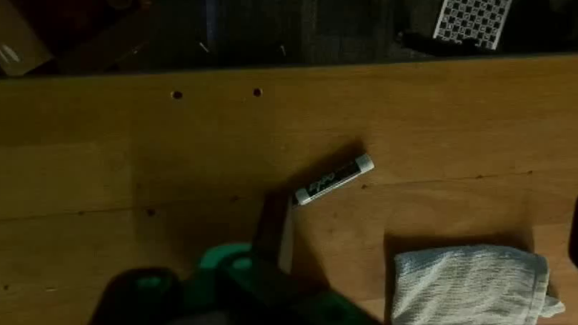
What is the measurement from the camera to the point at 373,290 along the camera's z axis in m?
0.651

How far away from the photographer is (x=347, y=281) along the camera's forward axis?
0.642m

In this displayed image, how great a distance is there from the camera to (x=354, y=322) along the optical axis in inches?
3.53

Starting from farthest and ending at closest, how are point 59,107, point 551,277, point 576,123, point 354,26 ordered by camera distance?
point 354,26 > point 551,277 > point 576,123 > point 59,107

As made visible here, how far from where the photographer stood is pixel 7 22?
1.123 m

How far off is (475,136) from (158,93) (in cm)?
35.7

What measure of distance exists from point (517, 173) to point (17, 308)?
58.7 cm

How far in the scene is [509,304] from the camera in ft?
2.168

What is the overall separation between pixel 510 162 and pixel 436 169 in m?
0.095

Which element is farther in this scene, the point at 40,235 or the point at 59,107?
the point at 40,235

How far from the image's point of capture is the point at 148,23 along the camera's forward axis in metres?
1.194

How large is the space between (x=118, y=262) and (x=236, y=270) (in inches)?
20.38

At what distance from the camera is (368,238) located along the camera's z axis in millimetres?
626

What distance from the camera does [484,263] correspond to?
0.639 m

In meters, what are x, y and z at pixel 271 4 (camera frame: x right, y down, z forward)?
(-0.045, -0.419, 1.382)

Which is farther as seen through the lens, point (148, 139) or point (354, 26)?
point (354, 26)

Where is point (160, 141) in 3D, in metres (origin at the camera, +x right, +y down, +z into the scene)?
(-0.132, -0.022, 0.556)

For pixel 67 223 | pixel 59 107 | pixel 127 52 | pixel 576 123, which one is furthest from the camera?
pixel 127 52

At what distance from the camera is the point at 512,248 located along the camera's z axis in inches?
25.87

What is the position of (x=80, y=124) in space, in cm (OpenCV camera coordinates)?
(-20.6, -3.8, 54.1)

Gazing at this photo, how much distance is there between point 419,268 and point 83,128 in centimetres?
40.4

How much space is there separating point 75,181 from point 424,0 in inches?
45.53

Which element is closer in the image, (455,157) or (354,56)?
(455,157)
